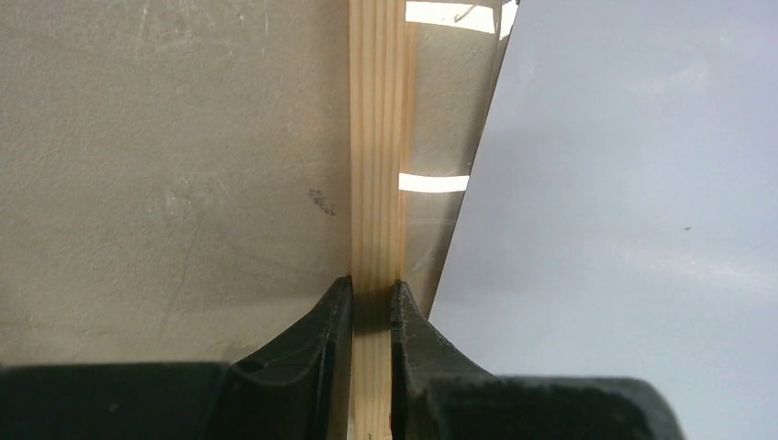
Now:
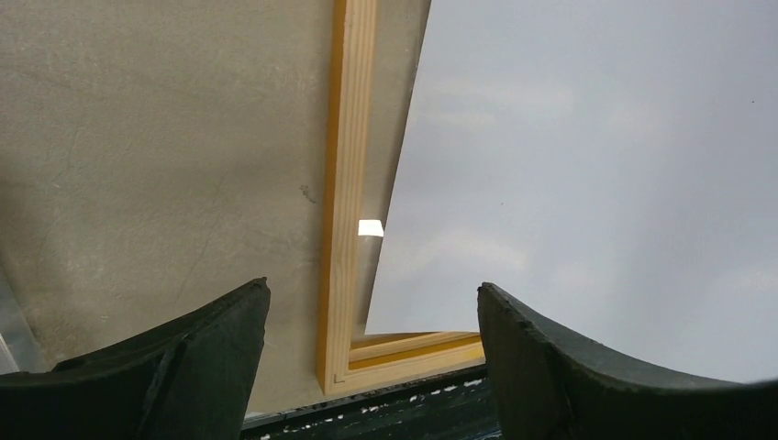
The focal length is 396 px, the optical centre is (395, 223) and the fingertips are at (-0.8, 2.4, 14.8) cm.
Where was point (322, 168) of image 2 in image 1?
[342, 163]
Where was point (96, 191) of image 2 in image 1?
[24, 207]
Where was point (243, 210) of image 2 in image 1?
[228, 227]
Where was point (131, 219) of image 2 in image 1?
[80, 241]
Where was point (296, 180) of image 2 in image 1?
[302, 182]
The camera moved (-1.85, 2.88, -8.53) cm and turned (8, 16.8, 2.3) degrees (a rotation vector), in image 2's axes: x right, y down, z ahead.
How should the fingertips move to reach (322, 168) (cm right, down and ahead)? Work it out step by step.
Same point in image 1: (342, 163)
Lens distortion: small
Without the rotation = (342, 163) rotated by (-8, -16.8, -2.3) degrees = (215, 221)
Shift in x = 215 - 322 = -107 px
Pixels from centre = 215 - 395 = -180 px
Depth = (focal length * move right - pixels from centre * move ahead) / shift = (396 * (-1.85) - (-180) * (-8.53)) / (-107) = (-732.6 - 1535.4) / (-107) = -2268 / (-107) = 21.2 cm
Right of the camera = (x - centre x) * depth / focal length = (322 - 395) * 21.2 / 396 = -3.9 cm
Down from the camera = (y - centre y) * depth / focal length = (168 - 223) * 21.2 / 396 = -2.9 cm
From the fingertips = (right, down, depth) - fingertips = (-3.9, -2.9, 21.2) - (-0.8, 2.4, 14.8) = (-3.1, -5.3, 6.4) cm
If I closed now, would that point be between the fingertips? no
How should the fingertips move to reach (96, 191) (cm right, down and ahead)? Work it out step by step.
Same point in image 1: (24, 207)
Lens distortion: small
Without the rotation = (24, 207) rotated by (-8, -16.8, -2.3) degrees = (-294, 293)
Shift in x = -294 - 96 = -390 px
Pixels from centre = -294 - 395 = -689 px
Depth = (focal length * move right - pixels from centre * move ahead) / shift = (396 * (-1.85) - (-689) * (-8.53)) / (-390) = (-732.6 - 5877.17) / (-390) = -6609.77 / (-390) = 16.9 cm
Right of the camera = (x - centre x) * depth / focal length = (96 - 395) * 16.9 / 396 = -12.8 cm
Down from the camera = (y - centre y) * depth / focal length = (191 - 223) * 16.9 / 396 = -1.4 cm
From the fingertips = (right, down, depth) - fingertips = (-12.8, -1.4, 16.9) - (-0.8, 2.4, 14.8) = (-12.0, -3.8, 2.1) cm
If I closed now, would that point be between the fingertips? no
